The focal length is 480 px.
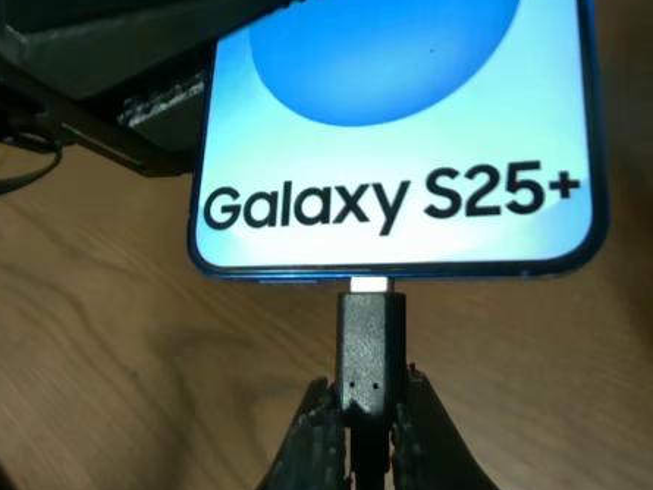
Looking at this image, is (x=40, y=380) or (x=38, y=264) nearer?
(x=40, y=380)

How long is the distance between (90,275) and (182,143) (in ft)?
1.288

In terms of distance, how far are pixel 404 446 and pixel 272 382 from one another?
26.0 centimetres

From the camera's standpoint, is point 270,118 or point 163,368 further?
point 163,368

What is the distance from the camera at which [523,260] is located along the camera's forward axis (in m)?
0.072

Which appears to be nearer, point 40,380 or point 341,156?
point 341,156

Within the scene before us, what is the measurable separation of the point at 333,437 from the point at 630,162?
261 millimetres

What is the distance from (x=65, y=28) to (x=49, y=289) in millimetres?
477

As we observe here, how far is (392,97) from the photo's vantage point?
8.6 centimetres

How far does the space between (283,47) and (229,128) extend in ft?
0.066

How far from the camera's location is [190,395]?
350mm

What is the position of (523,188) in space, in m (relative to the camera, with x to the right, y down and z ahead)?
(0.032, -0.009, 0.074)

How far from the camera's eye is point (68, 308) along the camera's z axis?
1.539 ft

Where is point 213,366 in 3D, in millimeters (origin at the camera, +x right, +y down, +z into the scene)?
(-81, 88, 350)

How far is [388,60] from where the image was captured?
0.089 metres

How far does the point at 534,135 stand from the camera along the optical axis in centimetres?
7.6

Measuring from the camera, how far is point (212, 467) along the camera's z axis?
317 mm

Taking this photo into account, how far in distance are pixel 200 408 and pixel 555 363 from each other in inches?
9.33

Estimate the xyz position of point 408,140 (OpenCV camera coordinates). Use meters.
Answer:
(0.015, -0.019, 0.083)

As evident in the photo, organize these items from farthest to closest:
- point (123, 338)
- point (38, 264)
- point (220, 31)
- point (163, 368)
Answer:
point (38, 264) > point (123, 338) > point (163, 368) > point (220, 31)

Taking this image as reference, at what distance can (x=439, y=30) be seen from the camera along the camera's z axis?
0.282 ft

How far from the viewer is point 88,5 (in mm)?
93

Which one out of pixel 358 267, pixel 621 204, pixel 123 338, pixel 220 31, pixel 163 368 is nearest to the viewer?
pixel 358 267
